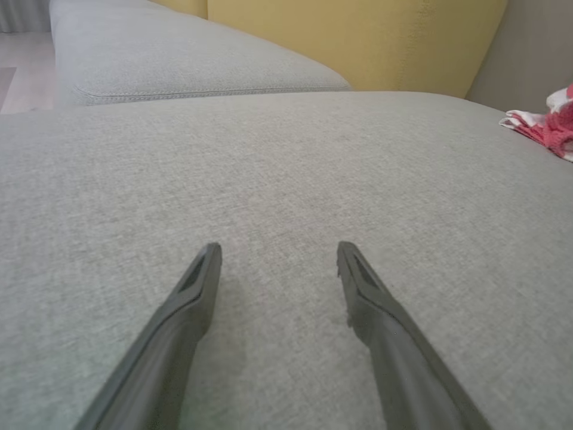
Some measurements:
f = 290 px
### Estimate, in the real 3D scene, the distance from the point at (410, 137) to the point at (432, 110). A rough figure will do.
Approx. 5 inches.

### Depth of the point at (410, 137) from the viewer? A rough figure will do.
Approx. 10 inches.

### In the actual world, the point at (359, 290) is how far from the point at (446, 133)? A rough figure will do.
Approx. 10 inches.

### From this vantage point, how far off is the point at (232, 169)? A rough figure will do.
Approx. 7 inches.

### So how far away from us is the point at (432, 110) in this picture? A rough figure will do.
Approx. 14 inches.

### Need to know the nearer one: the point at (293, 67) or the point at (359, 290).
The point at (359, 290).

### Work out whether the point at (446, 133) or the point at (148, 226) is the more distant one.
The point at (446, 133).

### How far does the point at (293, 67) sit from the point at (232, 169)? A rough figure will do.
Approx. 20 inches.

